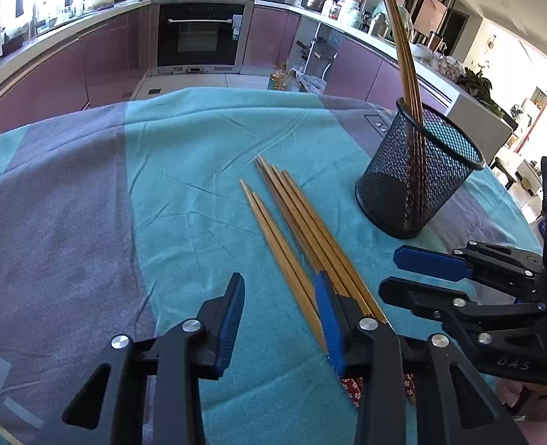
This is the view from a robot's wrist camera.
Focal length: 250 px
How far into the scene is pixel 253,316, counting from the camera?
About 5.3 inches from the camera.
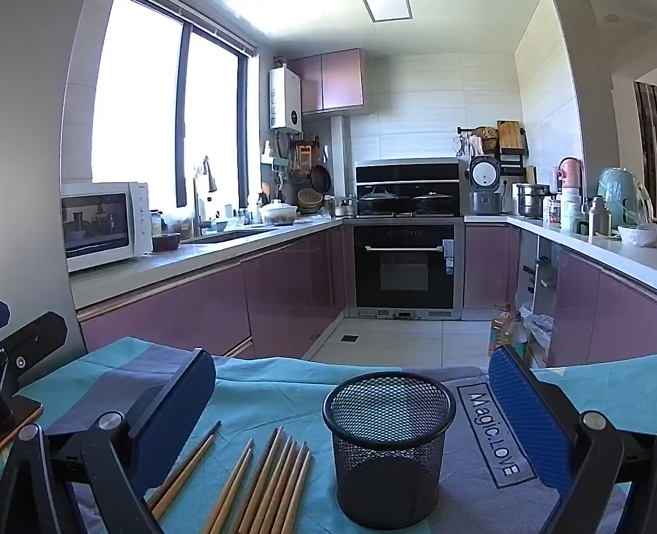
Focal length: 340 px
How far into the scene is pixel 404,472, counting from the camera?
About 6.9 inches from the camera.
